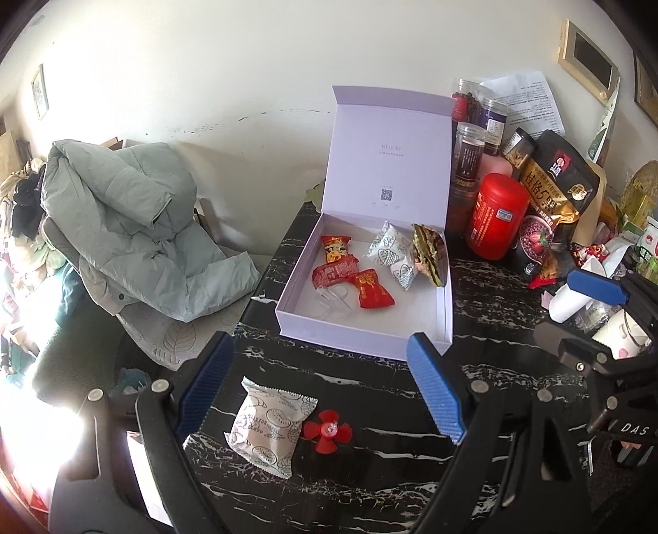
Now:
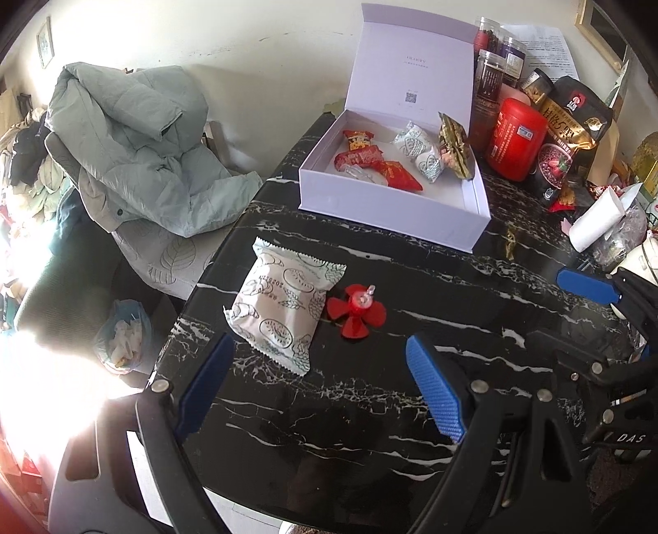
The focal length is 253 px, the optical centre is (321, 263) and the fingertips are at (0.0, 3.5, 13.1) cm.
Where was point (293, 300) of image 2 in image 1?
[275, 434]
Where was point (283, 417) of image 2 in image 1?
[275, 504]
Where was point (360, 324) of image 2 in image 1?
[329, 444]
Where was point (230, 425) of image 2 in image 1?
[237, 508]
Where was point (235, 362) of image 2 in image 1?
[237, 467]
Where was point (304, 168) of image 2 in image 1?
[281, 306]
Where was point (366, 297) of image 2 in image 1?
[332, 427]
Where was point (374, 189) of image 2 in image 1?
[341, 329]
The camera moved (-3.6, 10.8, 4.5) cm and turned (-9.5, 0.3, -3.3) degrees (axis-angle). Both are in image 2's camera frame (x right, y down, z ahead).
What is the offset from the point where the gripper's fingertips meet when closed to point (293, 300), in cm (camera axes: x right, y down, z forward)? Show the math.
In image 1: (275, 434)
Lens distortion: too large to triangulate
Depth by eye: about 19.7 cm
Right of the camera = (x - centre x) * depth / focal length = (293 - 321) * 19.7 / 253 = -2.2 cm
Down from the camera = (y - centre y) * depth / focal length = (300 - 263) * 19.7 / 253 = 2.9 cm
Offset = (right, down, depth) - fingertips = (-2.2, 2.9, 19.7) - (0.0, 3.5, 13.1) = (-2.2, -0.6, 6.6) cm
Between the fingers? no
